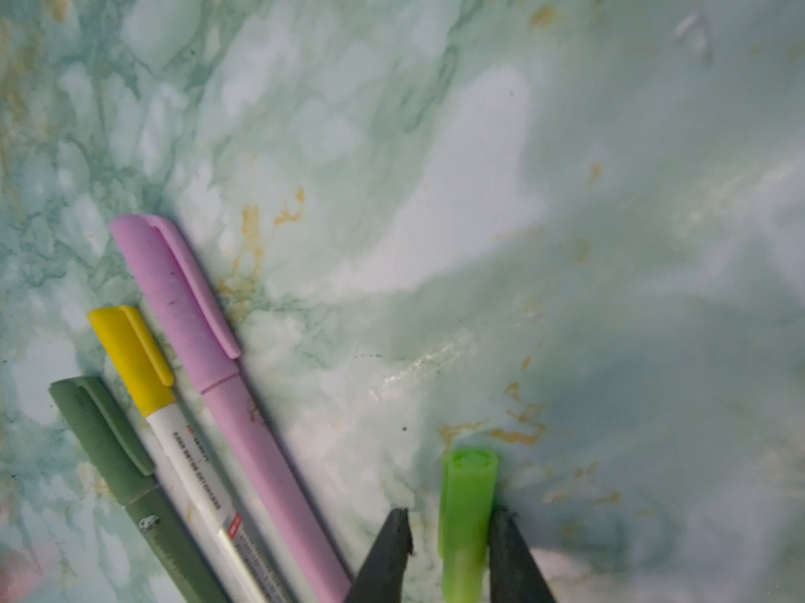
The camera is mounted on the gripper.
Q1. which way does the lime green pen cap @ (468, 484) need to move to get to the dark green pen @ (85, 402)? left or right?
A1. left

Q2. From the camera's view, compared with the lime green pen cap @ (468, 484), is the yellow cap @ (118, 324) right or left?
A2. left

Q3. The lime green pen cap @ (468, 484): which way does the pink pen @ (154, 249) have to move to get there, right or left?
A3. right

